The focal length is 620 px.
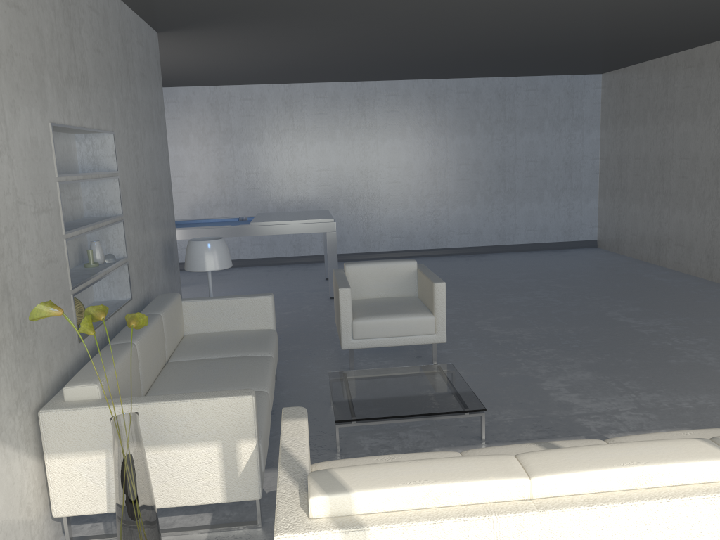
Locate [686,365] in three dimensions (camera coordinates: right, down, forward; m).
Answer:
(2.20, 0.65, 4.20)

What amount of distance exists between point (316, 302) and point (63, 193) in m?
3.44

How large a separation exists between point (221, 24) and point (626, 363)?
3.83 metres

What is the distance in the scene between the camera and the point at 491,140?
8.91 metres

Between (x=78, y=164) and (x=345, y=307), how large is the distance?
74.3 inches

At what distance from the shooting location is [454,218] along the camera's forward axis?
905 cm

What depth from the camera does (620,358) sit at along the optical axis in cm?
441

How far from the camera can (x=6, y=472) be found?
6.97 ft

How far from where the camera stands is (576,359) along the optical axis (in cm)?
442

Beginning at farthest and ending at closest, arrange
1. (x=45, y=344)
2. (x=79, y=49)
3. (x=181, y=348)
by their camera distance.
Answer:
(x=181, y=348)
(x=79, y=49)
(x=45, y=344)

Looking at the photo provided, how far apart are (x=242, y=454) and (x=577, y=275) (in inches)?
229

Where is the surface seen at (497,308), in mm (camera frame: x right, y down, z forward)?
(1313, 366, 5955)

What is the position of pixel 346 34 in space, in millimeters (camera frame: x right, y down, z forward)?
(-116, -1991, 5264)

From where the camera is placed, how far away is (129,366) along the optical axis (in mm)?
2802

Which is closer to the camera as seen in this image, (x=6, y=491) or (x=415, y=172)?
(x=6, y=491)

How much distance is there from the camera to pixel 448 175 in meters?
8.93

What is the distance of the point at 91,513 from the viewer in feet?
7.91

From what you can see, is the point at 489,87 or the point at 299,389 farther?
the point at 489,87

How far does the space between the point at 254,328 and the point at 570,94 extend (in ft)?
21.9

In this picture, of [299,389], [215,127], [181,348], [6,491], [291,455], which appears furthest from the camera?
[215,127]

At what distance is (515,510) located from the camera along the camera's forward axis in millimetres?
1555

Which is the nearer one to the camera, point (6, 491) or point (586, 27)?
point (6, 491)

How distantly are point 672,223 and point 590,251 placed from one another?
167cm
